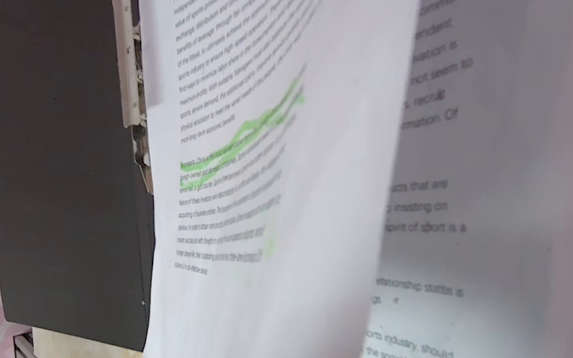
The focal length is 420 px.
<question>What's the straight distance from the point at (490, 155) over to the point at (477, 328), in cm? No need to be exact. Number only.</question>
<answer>5</answer>
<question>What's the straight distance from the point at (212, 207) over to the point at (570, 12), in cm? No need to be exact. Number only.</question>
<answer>15</answer>
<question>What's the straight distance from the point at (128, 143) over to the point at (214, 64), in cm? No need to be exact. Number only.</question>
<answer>10</answer>
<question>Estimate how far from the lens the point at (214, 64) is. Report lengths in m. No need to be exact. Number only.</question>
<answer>0.22</answer>
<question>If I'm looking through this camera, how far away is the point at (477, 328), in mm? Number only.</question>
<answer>135</answer>
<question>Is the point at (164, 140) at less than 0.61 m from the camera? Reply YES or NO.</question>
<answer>YES</answer>
